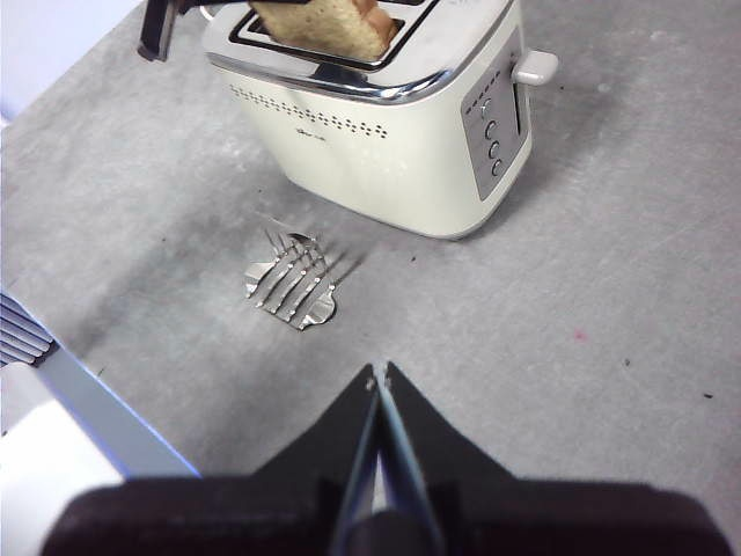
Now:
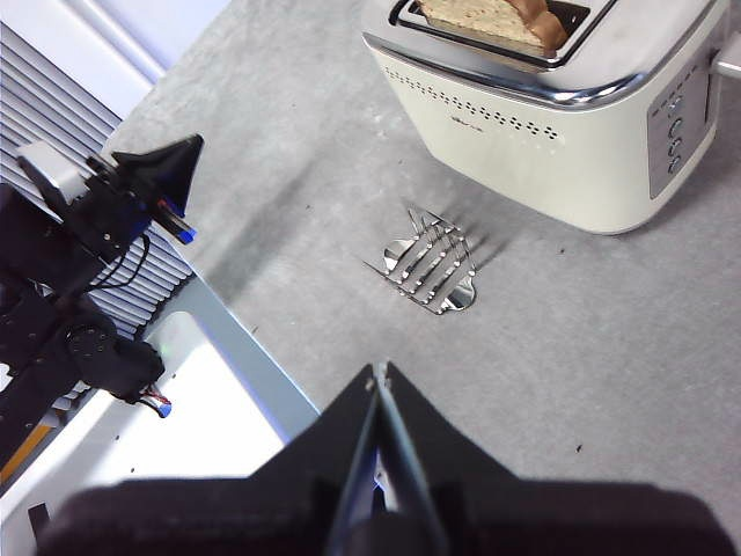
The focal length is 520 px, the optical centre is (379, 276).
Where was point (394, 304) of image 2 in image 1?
[255, 325]
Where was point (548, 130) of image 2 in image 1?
[378, 128]
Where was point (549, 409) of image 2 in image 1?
hidden
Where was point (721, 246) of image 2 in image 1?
[546, 242]
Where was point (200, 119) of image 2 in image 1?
[48, 164]
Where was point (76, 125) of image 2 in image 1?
out of view
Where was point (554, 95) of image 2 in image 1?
[380, 92]
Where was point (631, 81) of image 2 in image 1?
[442, 76]
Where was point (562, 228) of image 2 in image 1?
[412, 239]
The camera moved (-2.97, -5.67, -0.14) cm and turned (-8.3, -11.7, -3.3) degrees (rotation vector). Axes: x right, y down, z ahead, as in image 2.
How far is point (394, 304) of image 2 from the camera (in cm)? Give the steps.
Same point in image 1: (255, 325)
Lens distortion: small
With the camera's turn undone = (255, 325) rotated by (8.3, 11.7, 3.3) degrees = (363, 245)
Disparity in y = 245 - 304 = -59 px
Pixels from centre = 245 - 276 = -31 px
Depth = (focal length * move down - pixels from centre * move ahead) / disparity = (520 * (-5.67) - (-31) * (-0.14)) / (-59) = (-2948.4 - 4.34) / (-59) = -2952.74 / (-59) = 50.0 cm
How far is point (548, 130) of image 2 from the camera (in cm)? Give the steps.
Same point in image 1: (378, 128)
Lens distortion: small
With the camera's turn undone = (378, 128) rotated by (8.3, 11.7, 3.3) degrees = (500, 41)
Disparity in y = 41 - 130 = -89 px
Pixels from centre = 41 - 276 = -235 px
Depth = (focal length * move down - pixels from centre * move ahead) / disparity = (520 * (-5.67) - (-235) * (-0.14)) / (-89) = (-2948.4 - 32.9) / (-89) = -2981.3 / (-89) = 33.5 cm
